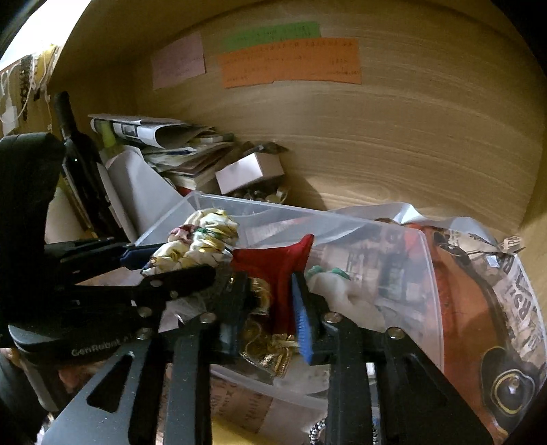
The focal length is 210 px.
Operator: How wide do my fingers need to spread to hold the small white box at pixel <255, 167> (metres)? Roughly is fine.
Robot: Approximately 0.04 metres.
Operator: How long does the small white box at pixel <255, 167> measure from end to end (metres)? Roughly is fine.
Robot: Approximately 0.09 metres.
